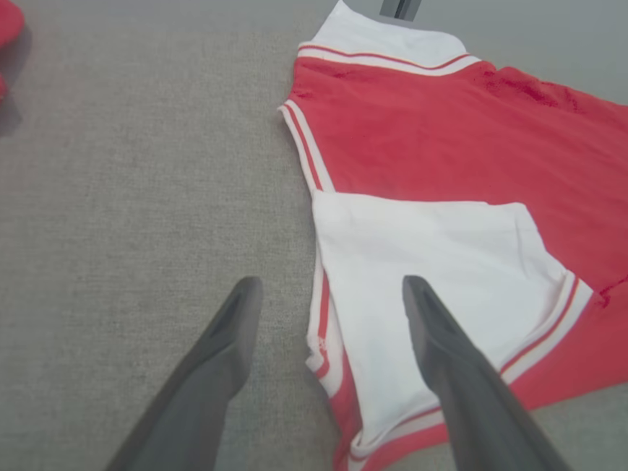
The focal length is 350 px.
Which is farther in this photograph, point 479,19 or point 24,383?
point 479,19

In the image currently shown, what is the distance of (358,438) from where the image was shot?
127 millimetres

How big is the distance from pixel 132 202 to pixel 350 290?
4.27 inches

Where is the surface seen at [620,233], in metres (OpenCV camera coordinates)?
(0.208, -0.002, 0.222)

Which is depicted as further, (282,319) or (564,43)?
(564,43)

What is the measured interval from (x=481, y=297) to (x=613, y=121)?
0.882 feet

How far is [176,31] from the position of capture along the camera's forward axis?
0.854 ft

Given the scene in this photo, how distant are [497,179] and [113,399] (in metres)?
0.239

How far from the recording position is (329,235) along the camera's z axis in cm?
17.6

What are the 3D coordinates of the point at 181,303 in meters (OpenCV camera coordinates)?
(-0.055, 0.028, 0.150)

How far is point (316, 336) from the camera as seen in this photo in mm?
148

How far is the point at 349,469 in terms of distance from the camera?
12.6 cm

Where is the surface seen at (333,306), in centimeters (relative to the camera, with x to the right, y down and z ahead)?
(0.9, 3.2, 15.7)

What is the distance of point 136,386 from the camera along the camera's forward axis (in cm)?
13.1

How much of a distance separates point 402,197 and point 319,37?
0.164m

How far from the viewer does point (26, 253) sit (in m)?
0.149

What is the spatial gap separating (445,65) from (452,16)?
46.4 cm

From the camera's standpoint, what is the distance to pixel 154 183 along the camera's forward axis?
0.178 metres

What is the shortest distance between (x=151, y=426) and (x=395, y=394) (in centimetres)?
10.2

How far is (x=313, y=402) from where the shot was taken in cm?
14.0

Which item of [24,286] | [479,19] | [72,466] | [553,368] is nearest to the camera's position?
[72,466]

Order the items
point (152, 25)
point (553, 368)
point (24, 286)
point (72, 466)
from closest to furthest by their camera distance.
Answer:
point (72, 466), point (24, 286), point (553, 368), point (152, 25)

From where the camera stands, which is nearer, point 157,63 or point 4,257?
point 4,257
